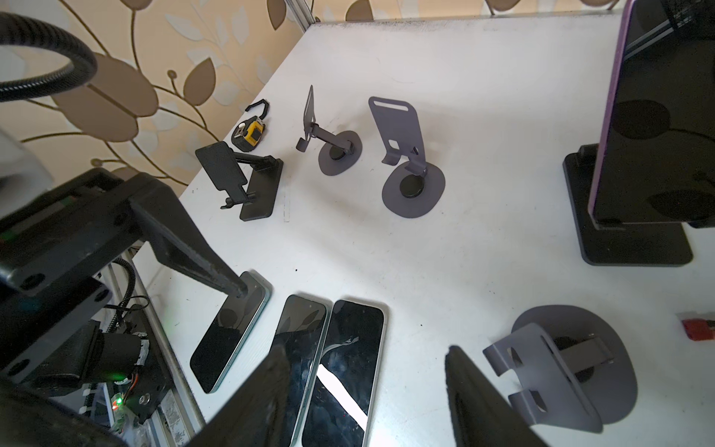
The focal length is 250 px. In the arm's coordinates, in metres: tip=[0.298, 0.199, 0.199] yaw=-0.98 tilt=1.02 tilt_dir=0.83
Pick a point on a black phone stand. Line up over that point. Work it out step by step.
Black phone stand: pixel (634, 248)
Spot straight below the gripper: (435, 362)
Gap right in the image ≈ 0.185 m
Gap up in the image ≈ 0.080 m
Image right, in the arm's axes = (cos(yaw), sin(yaw)) = (cos(-0.98), sin(-0.98)) = (0.557, -0.830)
Image up, in the arm's axes = (-sin(yaw), cos(yaw)) = (0.830, 0.557)
Move = gap right × image right + gap up × image up = 0.185 × (0.557, -0.830) + 0.080 × (0.830, 0.557) = (0.169, -0.109) m
Goal = tip + move = (0.298, 0.199) + (0.169, -0.109) = (0.467, 0.090) m
Distance to move = √(0.169² + (-0.109)²) = 0.201 m
Lined up to begin with (within 0.02 m)? 0.201 ≥ 0.02, so no
